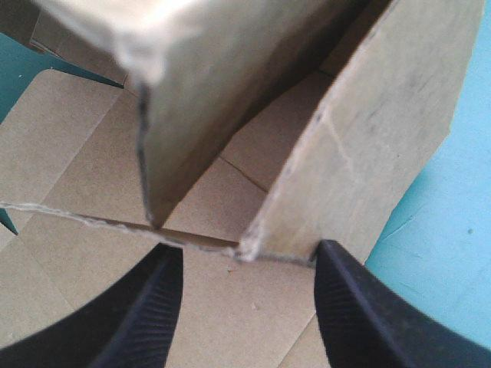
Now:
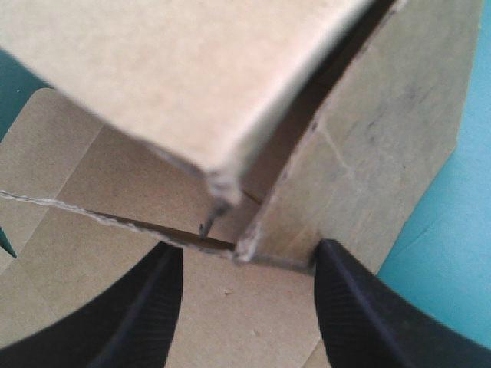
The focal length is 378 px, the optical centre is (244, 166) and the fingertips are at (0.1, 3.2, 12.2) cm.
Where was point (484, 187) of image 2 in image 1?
[459, 184]
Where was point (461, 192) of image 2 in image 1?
[440, 188]
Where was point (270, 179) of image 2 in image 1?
[272, 170]
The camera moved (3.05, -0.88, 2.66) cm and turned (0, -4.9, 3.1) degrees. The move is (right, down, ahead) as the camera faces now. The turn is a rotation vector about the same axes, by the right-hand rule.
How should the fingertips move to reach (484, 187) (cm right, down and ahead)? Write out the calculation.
In image 1: (459, 184)
Lens distortion: small
Corrected for the turn = (459, 184) rotated by (0, 4.9, -3.1) degrees = (505, 172)
Disparity in x = 505 − 484 = 21 px
Pixels from centre = 505 − 244 = 261 px
Depth = (focal length × move right − pixels from centre × move ahead) / disparity = (378 × 3.05 − 261 × 2.66) / 21 = (1152.9 − 694.26) / 21 = 458.64 / 21 = 21.8 cm
Right of the camera ≈ 13.7 cm
Down from the camera ≈ 1.2 cm
From the fingertips = (right, down, depth) − fingertips = (13.7, 1.2, 21.8) − (0.1, 3.2, 12.2) = (13.6, -2.0, 9.6) cm
Between the fingers? no
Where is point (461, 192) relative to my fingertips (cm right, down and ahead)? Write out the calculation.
In image 1: (440, 188)
Lens distortion: small
Corrected for the turn = (440, 188) rotated by (0, 4.9, -3.1) degrees = (484, 177)
Disparity in x = 484 − 461 = 23 px
Pixels from centre = 484 − 244 = 240 px
Depth = (focal length × move right − pixels from centre × move ahead) / disparity = (378 × 3.05 − 240 × 2.66) / 23 = (1152.9 − 638.4) / 23 = 514.5 / 23 = 22.4 cm
Right of the camera ≈ 12.7 cm
Down from the camera ≈ 1.6 cm
From the fingertips = (right, down, depth) − fingertips = (12.7, 1.6, 22.4) − (0.1, 3.2, 12.2) = (12.6, -1.6, 10.2) cm
Between the fingers? no
